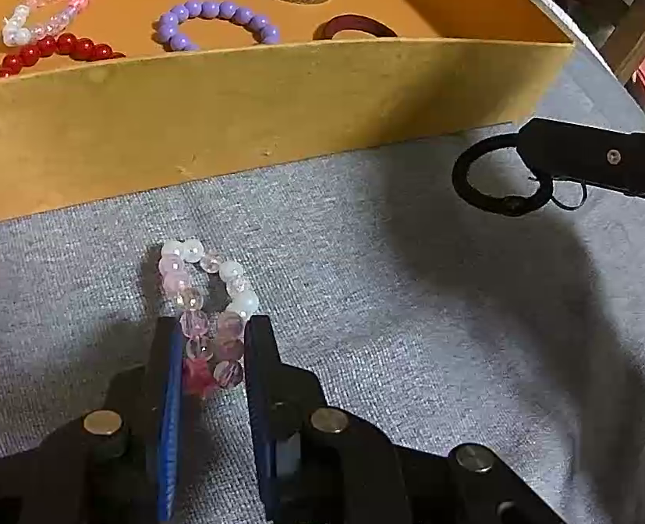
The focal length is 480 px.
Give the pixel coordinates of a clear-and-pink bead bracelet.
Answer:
[43,23]

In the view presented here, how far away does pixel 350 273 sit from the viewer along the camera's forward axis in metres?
0.175

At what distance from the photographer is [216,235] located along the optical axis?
16.4cm

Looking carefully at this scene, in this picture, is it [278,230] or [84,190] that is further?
[278,230]

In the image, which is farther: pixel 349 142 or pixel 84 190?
pixel 349 142

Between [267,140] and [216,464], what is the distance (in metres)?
0.112

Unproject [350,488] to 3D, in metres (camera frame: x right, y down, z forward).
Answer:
(0.006, 0.035, 0.070)

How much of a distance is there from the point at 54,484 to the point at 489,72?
0.221 m

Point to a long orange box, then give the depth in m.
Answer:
(129, 132), 0.132 m

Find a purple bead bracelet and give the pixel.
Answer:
(216,23)

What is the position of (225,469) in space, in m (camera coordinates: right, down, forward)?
(-0.025, 0.061, 0.129)

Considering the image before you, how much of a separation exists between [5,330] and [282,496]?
105mm

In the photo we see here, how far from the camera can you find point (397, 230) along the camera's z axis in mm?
193

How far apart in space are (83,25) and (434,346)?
0.211 m

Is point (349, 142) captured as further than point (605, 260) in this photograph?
No

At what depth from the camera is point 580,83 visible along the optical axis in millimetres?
352

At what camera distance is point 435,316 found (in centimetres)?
17.9

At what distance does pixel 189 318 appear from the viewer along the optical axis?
135 millimetres

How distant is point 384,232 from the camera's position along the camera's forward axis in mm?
189

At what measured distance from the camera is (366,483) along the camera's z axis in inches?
2.79
